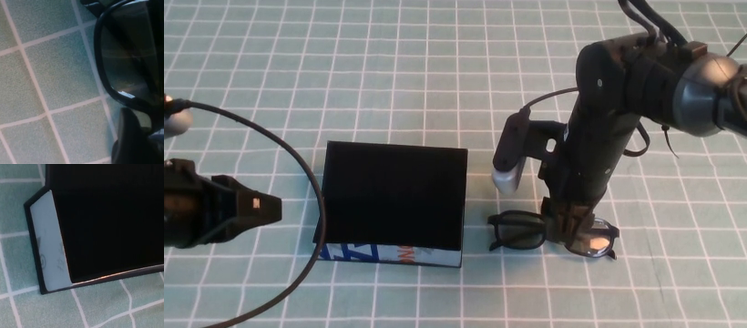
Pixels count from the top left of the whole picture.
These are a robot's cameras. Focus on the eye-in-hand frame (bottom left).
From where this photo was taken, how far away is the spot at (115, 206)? 0.25 meters
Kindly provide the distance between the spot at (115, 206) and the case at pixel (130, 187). 0.02 meters
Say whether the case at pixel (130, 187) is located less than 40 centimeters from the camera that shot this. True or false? true
